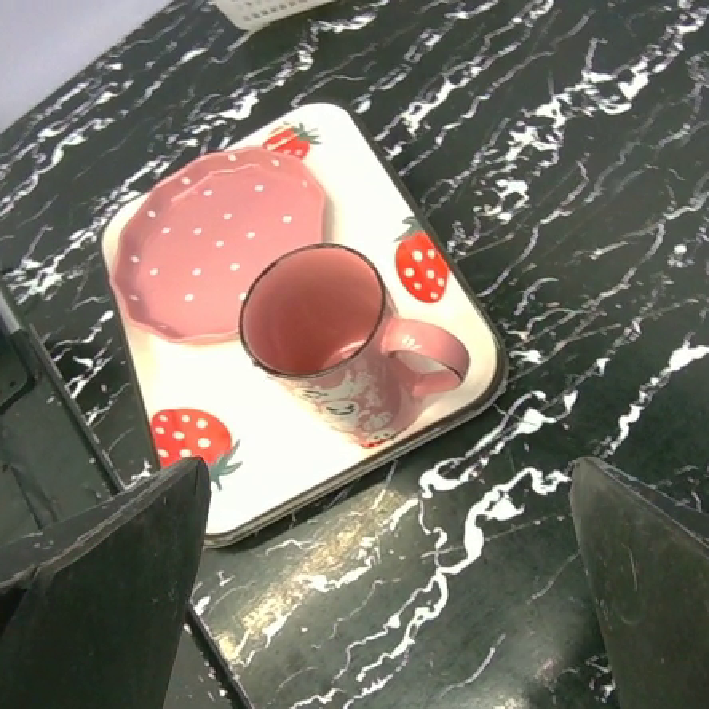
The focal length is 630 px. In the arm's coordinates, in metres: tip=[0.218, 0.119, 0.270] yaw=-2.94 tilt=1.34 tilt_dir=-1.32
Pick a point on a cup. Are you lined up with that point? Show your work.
Cup: pixel (323, 328)
Where the gripper would land if it went straight down: (492, 609)
Error right in the picture ≈ -0.088 m
Error up in the picture ≈ 0.166 m
Picture right, in the arm's axes = (cos(yaw), sin(yaw)) = (cos(-2.94), sin(-2.94)) = (-0.980, -0.200)
Picture up, in the arm's axes = (-sin(yaw), cos(yaw)) = (0.200, -0.980)
Move = error right × picture right + error up × picture up = -0.088 × (-0.980, -0.200) + 0.166 × (0.200, -0.980) = (0.119, -0.145) m
Goal = tip + move = (0.218, 0.119) + (0.119, -0.145) = (0.337, -0.026) m
Length of the move = √(0.119² + (-0.145)²) = 0.188 m
Lined up (within 0.02 m)? 0.188 ≥ 0.02, so no
